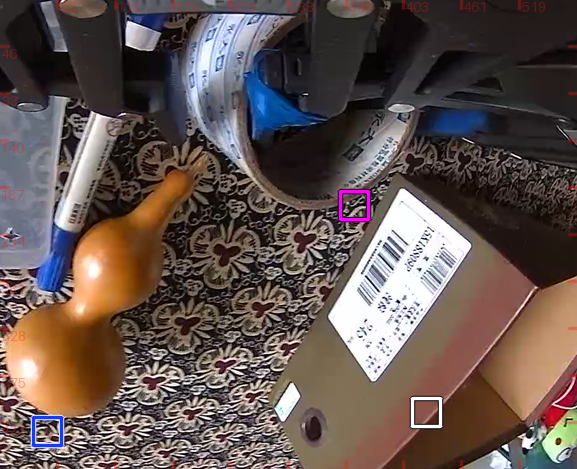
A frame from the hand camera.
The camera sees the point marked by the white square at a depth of 22.2 centimeters.
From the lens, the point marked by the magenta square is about 27.3 centimeters away.
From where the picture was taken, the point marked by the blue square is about 25.0 centimeters away.
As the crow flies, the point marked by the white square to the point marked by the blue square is 23.6 centimeters.
